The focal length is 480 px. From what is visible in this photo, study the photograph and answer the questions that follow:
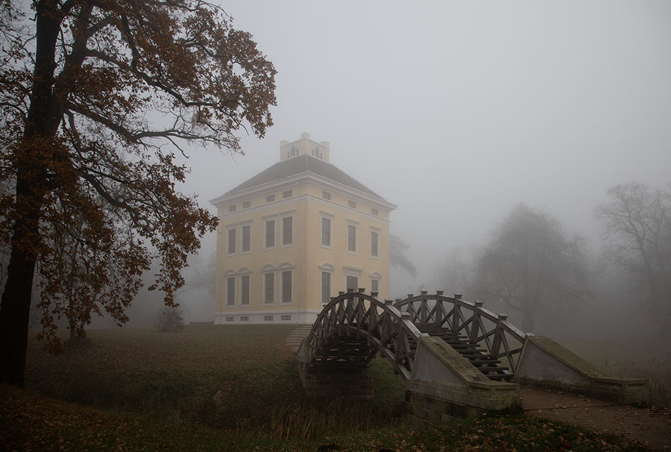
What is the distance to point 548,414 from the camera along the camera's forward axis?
8.79m

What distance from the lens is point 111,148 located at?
14023 millimetres

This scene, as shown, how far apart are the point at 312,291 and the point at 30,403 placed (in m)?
21.5

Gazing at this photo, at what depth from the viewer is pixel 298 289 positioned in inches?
1225

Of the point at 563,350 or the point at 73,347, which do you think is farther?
the point at 73,347

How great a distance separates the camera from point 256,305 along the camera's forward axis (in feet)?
110

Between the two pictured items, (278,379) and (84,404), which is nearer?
(84,404)

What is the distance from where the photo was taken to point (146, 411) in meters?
14.6

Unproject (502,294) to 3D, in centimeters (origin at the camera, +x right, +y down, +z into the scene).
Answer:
(1440, 589, 4141)

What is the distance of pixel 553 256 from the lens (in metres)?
39.8

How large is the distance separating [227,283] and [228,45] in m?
24.6

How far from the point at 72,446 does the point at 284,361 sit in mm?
12142

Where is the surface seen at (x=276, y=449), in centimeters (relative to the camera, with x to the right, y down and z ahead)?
(-122, 458, 988)

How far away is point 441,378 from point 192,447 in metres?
5.37

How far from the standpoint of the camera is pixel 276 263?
33.0 metres

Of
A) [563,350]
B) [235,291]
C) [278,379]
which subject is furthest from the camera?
[235,291]

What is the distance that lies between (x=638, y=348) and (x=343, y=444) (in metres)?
29.4

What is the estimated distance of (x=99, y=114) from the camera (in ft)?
41.8

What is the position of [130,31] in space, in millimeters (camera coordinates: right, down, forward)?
(-5805, -5511, 13633)

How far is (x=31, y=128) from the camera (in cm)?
1178

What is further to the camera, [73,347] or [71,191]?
[73,347]

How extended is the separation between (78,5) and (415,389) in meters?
13.1

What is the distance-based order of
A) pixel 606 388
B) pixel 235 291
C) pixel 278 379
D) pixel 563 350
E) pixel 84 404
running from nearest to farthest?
1. pixel 606 388
2. pixel 563 350
3. pixel 84 404
4. pixel 278 379
5. pixel 235 291
